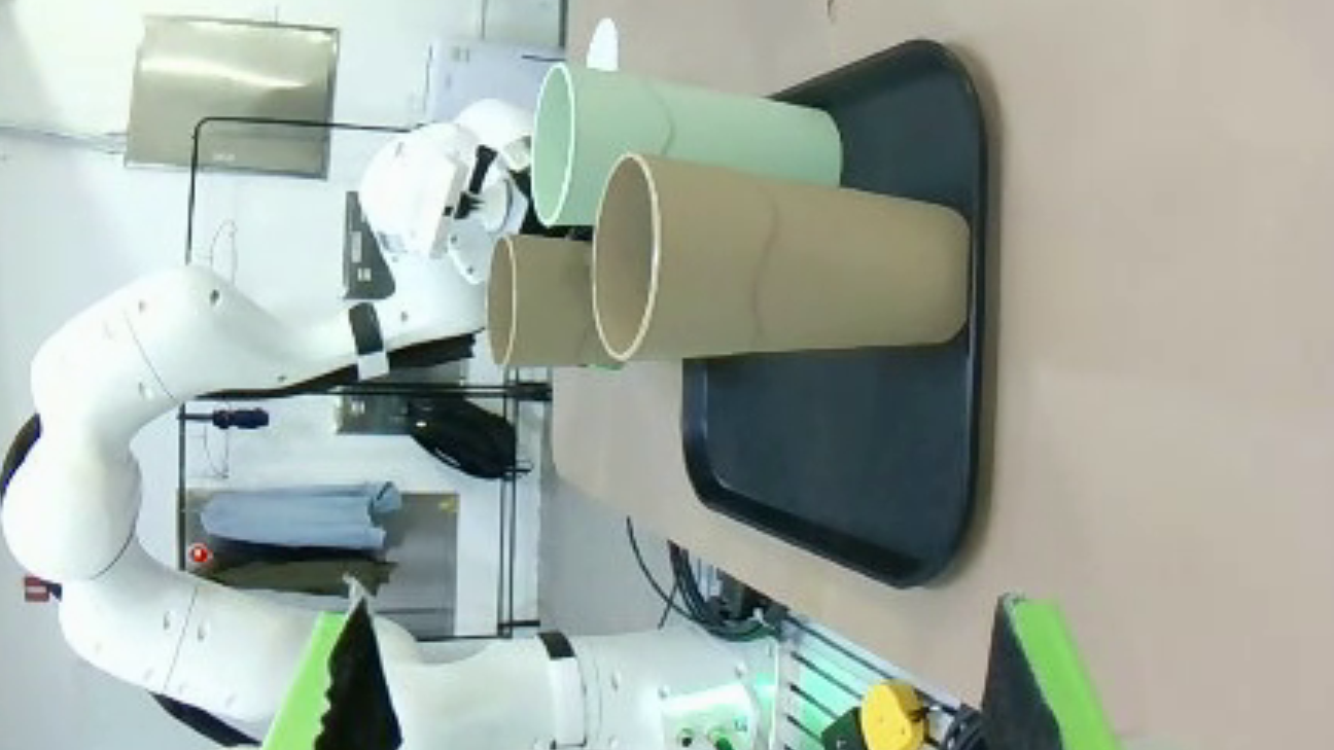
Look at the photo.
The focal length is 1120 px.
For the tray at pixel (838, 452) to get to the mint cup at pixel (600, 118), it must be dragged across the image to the left.
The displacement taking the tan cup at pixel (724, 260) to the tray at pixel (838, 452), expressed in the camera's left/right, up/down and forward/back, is 7.2 cm to the right, 9.4 cm down and 17.2 cm forward.
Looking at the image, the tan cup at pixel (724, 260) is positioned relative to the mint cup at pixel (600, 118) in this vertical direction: down.
